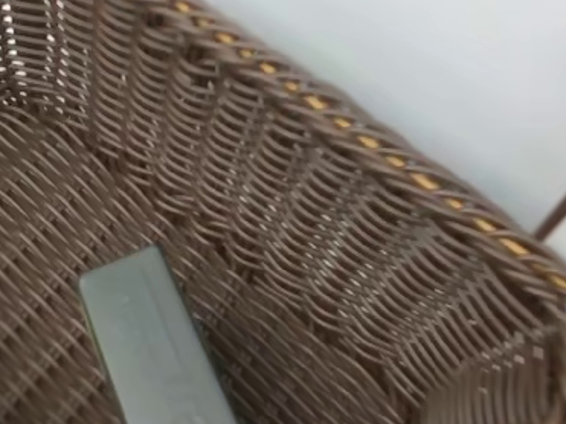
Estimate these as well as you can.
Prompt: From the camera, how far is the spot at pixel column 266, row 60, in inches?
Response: 12.4 in

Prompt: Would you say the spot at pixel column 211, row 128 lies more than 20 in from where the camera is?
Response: no

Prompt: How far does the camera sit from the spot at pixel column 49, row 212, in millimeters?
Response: 394 mm

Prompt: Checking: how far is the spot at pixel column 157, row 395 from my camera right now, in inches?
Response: 10.8 in

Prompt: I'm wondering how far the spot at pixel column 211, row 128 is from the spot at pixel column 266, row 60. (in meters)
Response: 0.046 m

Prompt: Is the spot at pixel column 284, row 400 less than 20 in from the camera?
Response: yes

